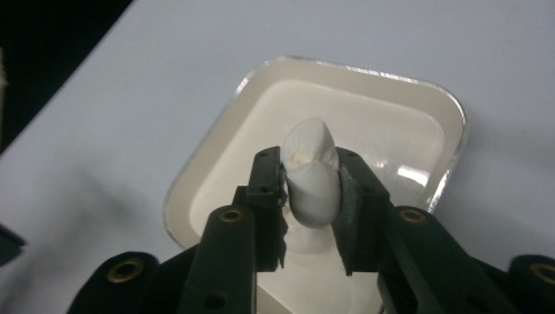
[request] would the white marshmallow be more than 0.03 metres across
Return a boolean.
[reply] False
